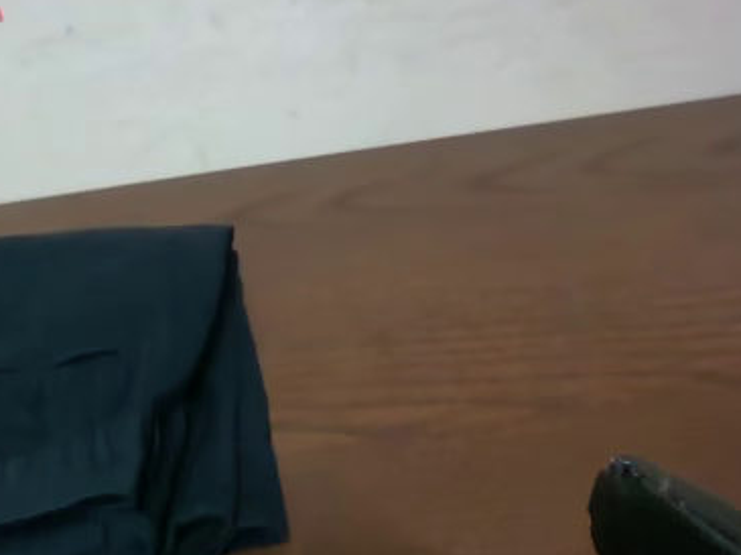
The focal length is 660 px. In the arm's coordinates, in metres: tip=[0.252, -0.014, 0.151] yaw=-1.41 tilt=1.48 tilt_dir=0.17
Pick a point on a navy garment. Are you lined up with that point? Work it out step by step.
Navy garment: pixel (39, 358)
Spot straight below the gripper: below the picture
Gap right in the picture ~ -0.133 m
Gap up in the picture ~ 0.183 m
Picture right, in the arm's axes = (cos(yaw), sin(yaw)) = (cos(-1.41), sin(-1.41)) = (0.160, -0.987)
Picture up, in the arm's axes = (-sin(yaw), cos(yaw)) = (0.987, 0.160)
Move = gap right * picture right + gap up * picture up = -0.133 * (0.160, -0.987) + 0.183 * (0.987, 0.160) = (0.159, 0.161) m
New position = tip + move = (0.252, -0.014) + (0.159, 0.161) = (0.411, 0.147) m
Distance to move = sqrt(0.159**2 + 0.161**2) = 0.226 m
Lined up (within 0.02 m)? 0.226 >= 0.02, so no
